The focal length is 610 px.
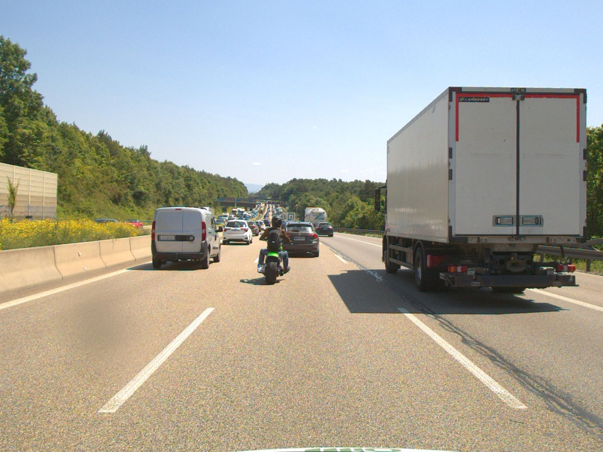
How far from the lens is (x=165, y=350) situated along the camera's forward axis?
726 centimetres

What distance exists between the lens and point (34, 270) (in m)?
14.0

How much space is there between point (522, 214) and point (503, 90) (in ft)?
6.93

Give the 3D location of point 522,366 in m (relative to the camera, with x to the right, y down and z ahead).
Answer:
(2.43, 1.47, 6.62)

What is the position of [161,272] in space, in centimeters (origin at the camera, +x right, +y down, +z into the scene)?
(-413, 131, 1807)

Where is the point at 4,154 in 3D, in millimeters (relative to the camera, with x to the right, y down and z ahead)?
(-30688, -7008, 63905)

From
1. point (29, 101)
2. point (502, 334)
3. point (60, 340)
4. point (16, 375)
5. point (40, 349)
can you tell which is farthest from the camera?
point (29, 101)

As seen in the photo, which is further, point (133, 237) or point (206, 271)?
point (133, 237)

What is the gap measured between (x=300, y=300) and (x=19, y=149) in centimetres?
6227

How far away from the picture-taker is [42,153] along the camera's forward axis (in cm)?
7094

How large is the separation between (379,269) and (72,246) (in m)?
9.65

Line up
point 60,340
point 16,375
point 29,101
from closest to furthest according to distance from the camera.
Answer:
point 16,375, point 60,340, point 29,101

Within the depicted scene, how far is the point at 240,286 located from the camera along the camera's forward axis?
48.0 ft

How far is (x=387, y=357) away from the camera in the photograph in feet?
23.0

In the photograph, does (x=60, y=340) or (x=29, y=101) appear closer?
(x=60, y=340)

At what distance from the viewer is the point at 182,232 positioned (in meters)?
18.4

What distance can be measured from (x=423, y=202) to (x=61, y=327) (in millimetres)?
7951

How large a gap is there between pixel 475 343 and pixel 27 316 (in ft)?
22.8

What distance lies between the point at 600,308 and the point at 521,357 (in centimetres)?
512

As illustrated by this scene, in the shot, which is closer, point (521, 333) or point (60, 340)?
point (60, 340)

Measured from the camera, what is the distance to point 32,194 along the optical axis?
208 ft

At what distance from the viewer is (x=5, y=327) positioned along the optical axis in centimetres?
884

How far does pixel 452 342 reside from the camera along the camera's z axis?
795 cm
